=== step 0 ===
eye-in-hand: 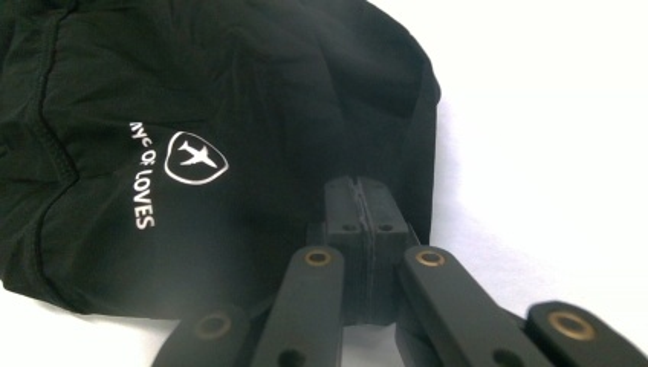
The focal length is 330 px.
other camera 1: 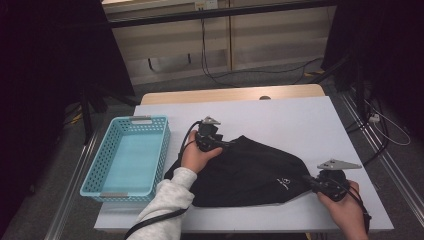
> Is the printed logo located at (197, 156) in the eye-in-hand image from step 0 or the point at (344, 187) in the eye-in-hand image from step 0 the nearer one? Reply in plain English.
The point at (344, 187) in the eye-in-hand image from step 0, by the look of it.
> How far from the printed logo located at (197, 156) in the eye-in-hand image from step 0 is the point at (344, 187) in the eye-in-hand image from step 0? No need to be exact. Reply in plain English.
Straight line: 80 mm.
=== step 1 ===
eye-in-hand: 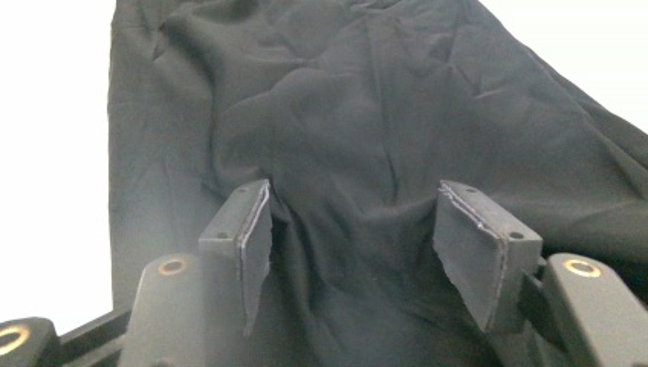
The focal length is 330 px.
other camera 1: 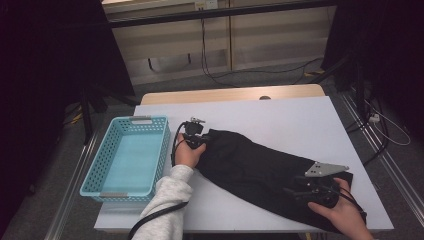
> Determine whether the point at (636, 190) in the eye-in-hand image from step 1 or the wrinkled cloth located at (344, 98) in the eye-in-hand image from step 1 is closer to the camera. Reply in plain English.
The point at (636, 190) in the eye-in-hand image from step 1 is the nearer one.
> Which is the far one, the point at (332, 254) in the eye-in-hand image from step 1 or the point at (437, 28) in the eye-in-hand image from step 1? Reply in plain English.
I'd go with the point at (437, 28) in the eye-in-hand image from step 1.
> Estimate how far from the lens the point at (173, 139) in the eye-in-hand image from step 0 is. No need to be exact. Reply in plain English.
162 mm or so.
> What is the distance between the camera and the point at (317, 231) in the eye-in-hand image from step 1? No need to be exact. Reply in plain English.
124 mm or so.
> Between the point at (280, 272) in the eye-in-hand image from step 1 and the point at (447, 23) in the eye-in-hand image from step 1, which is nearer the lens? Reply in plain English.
The point at (280, 272) in the eye-in-hand image from step 1 is nearer the lens.
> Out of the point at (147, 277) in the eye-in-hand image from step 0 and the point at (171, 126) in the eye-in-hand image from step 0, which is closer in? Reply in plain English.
That would be the point at (147, 277) in the eye-in-hand image from step 0.
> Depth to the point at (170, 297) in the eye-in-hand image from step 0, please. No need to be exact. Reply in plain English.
Depth: 123 mm.
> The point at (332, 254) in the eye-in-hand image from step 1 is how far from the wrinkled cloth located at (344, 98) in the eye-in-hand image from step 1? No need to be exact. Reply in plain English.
My estimate is 80 mm.
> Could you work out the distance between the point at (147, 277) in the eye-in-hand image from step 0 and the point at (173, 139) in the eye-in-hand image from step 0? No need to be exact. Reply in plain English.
My estimate is 68 mm.
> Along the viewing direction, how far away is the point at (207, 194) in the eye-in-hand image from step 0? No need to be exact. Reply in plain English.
The depth is 138 mm.
